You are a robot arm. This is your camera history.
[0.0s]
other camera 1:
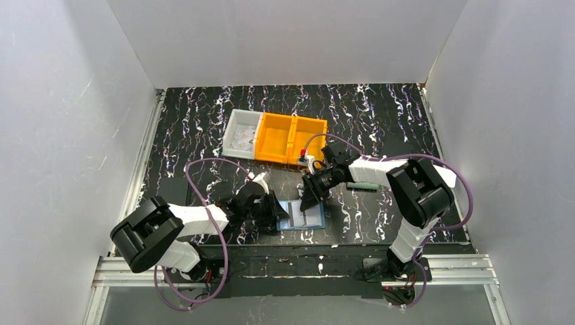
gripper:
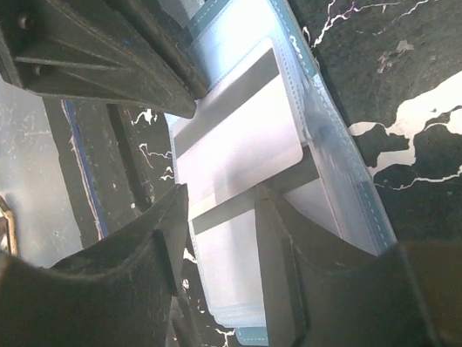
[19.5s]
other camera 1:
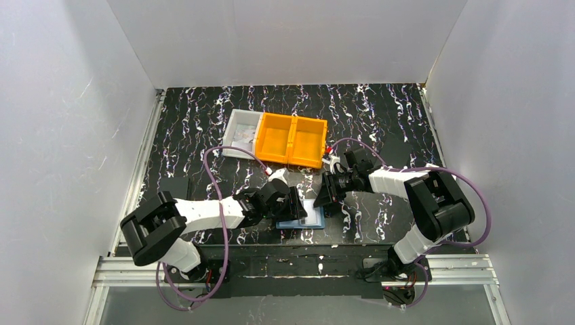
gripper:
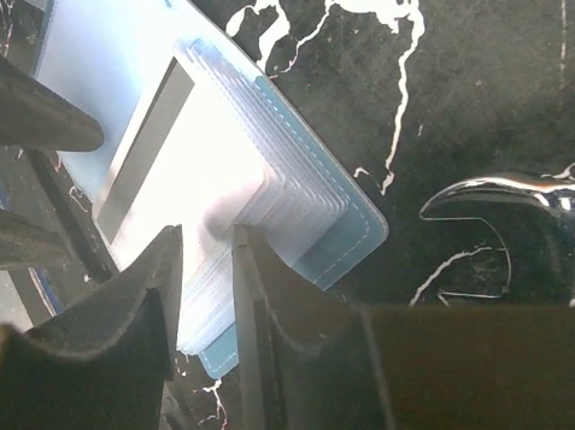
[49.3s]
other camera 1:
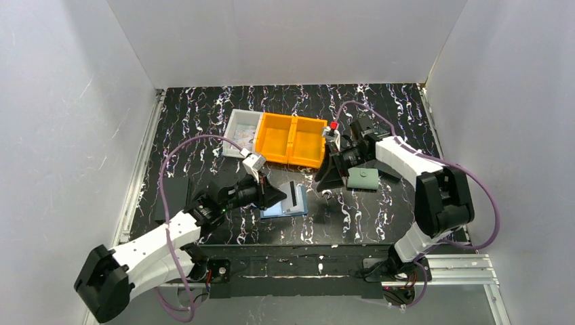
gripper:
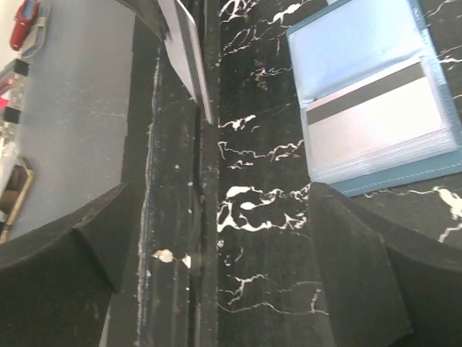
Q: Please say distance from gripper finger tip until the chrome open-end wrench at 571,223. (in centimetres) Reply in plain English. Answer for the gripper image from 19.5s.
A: Measured at the fingertips, my distance to the chrome open-end wrench at 571,223 is 9.1 cm.
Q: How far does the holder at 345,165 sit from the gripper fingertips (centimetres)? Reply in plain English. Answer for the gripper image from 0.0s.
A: Straight-line range from the fingertips to the holder at 345,165: 5.3 cm.
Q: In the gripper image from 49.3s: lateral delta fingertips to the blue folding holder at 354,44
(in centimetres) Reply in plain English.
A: The TCP must translate sideways to align with the blue folding holder at 354,44, by 10.6 cm to the right.
